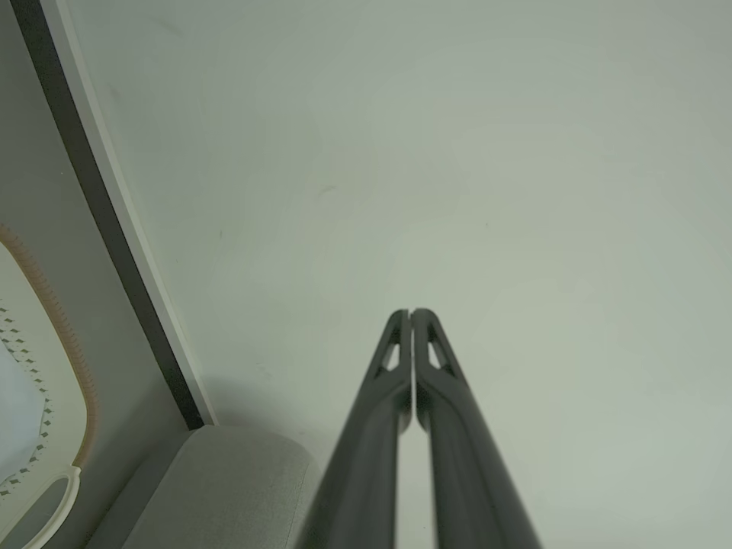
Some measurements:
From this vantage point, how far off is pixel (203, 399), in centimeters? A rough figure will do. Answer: 82 cm, roughly.
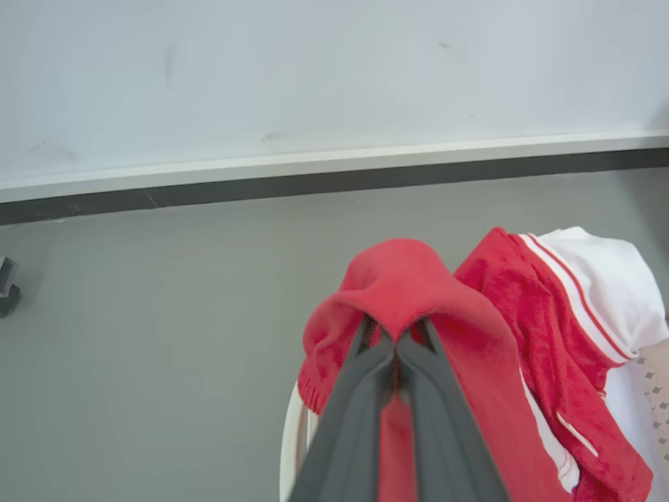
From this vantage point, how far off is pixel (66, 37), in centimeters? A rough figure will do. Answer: 36 cm, roughly.
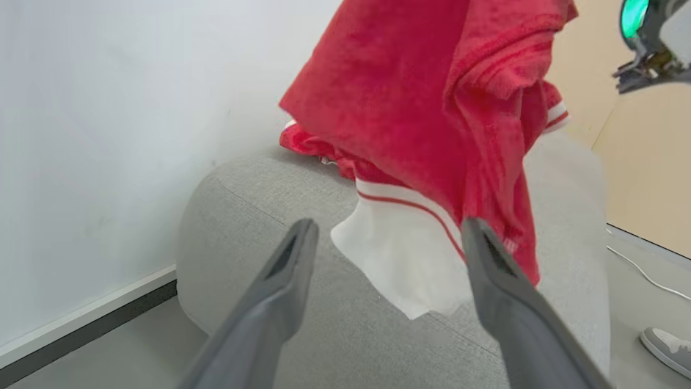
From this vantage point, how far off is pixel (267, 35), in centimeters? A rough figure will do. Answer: 63 cm, roughly.
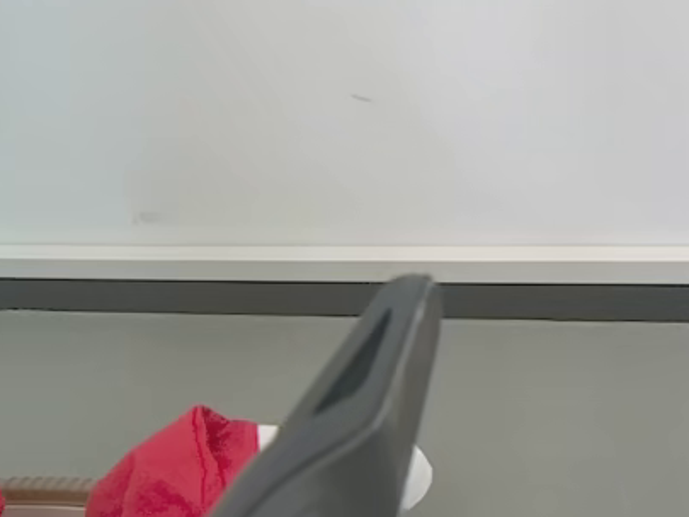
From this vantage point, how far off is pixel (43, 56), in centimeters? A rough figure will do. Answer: 60 cm, roughly.
